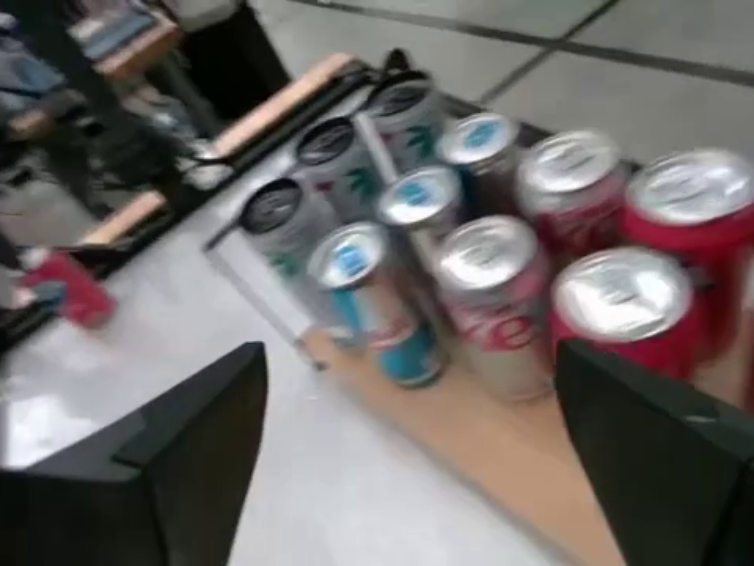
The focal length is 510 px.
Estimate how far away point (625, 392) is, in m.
0.084
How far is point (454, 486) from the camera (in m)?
0.383
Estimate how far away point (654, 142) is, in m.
1.625
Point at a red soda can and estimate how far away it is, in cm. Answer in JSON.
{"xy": [624, 308], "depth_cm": 23.0}
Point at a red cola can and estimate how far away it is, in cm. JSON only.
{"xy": [572, 172], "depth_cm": 29.9}
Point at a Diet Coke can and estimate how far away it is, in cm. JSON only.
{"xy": [490, 268], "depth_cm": 28.2}
